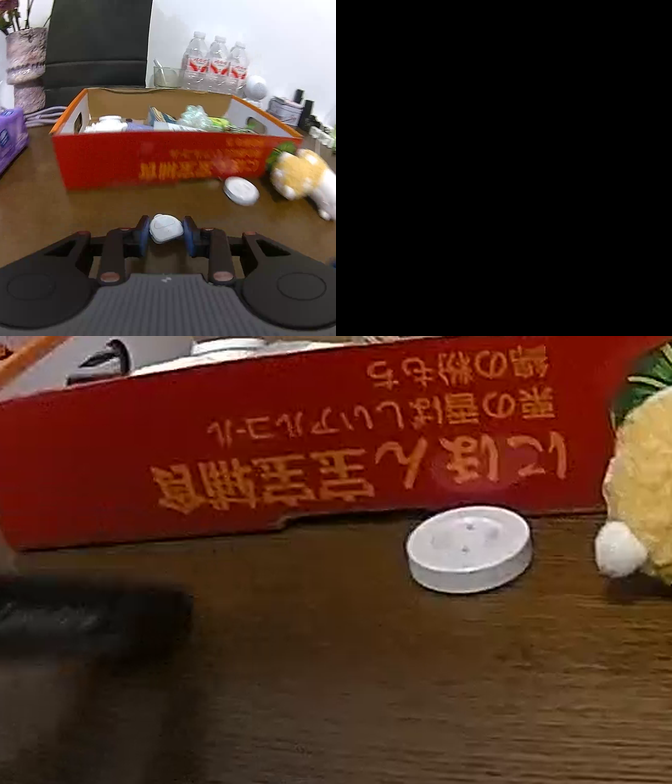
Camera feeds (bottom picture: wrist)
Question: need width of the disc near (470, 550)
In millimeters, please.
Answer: 40 millimeters.

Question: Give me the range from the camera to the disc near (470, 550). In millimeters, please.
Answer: 291 millimeters.

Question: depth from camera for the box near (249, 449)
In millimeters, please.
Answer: 322 millimeters.

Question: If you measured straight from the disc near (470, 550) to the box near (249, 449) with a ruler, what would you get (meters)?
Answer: 0.091 meters.

